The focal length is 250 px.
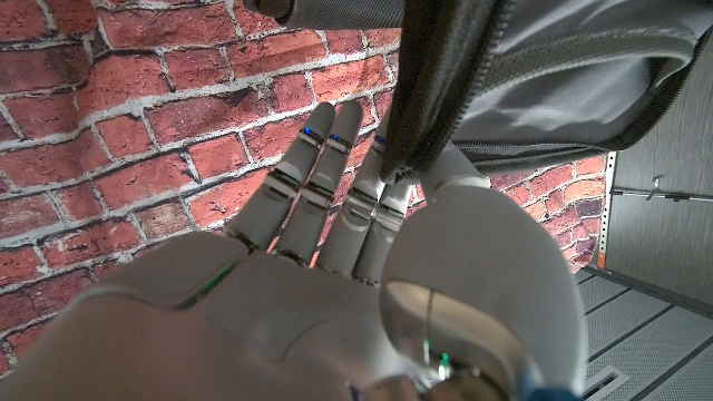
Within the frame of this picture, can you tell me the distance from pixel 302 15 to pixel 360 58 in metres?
0.38

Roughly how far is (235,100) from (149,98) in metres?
0.12

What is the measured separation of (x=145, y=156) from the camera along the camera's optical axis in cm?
41.7

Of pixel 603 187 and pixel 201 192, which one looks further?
pixel 603 187

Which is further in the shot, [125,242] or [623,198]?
[623,198]

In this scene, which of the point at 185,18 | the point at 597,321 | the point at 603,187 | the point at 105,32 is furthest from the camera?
the point at 597,321

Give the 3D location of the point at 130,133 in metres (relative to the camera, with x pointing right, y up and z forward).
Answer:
(-0.378, 0.115, 0.406)

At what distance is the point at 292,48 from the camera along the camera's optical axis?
0.48m

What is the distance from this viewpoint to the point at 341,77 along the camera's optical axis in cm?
52.7

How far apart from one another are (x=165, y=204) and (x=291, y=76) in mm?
316

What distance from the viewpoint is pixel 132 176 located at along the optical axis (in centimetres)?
42.8

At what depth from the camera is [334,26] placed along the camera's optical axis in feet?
0.72

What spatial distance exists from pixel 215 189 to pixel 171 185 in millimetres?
67

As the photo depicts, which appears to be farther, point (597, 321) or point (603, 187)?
point (597, 321)

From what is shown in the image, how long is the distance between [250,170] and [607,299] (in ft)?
7.68

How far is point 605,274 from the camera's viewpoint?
1880mm

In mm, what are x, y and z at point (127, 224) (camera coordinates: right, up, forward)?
(-428, -26, 454)

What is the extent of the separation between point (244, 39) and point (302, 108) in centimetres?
14.5

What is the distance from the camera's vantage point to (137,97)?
0.39 metres

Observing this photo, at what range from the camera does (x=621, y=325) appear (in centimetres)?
149.8

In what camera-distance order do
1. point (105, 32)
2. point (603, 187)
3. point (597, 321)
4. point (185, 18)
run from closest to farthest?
1. point (105, 32)
2. point (185, 18)
3. point (603, 187)
4. point (597, 321)

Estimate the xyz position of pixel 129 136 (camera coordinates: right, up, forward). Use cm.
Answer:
(-38.2, 11.1, 40.8)

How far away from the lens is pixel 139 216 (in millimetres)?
448
